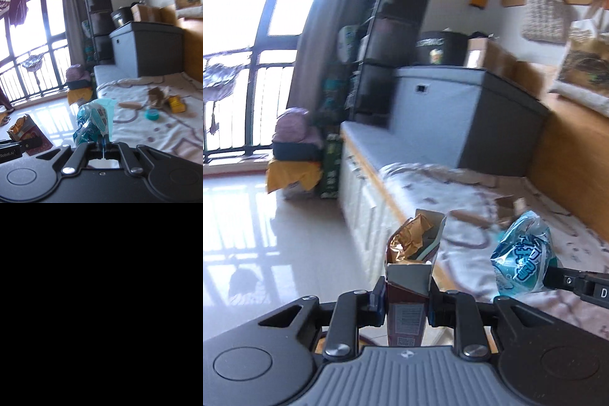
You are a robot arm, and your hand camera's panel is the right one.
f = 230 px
From the viewpoint of this photo, the grey storage box at pixel (463, 114) is 671 millimeters away.
From the lens, the glossy tiled floor at pixel (234, 234) is about 999 millimeters away.
Measured point to point, the grey storage box at pixel (463, 114) and point (468, 273) are 517 millimeters apart.
Relative to the camera, the yellow sack at pixel (295, 165) sits at a depth of 1265 millimeters.
The distance separating the dark red carton at pixel (407, 307) and the yellow sack at pixel (295, 165) is roughly 1360 millimeters.
When the dark red carton at pixel (407, 307) and point (294, 248) are compared by camera distance, the farther is point (294, 248).
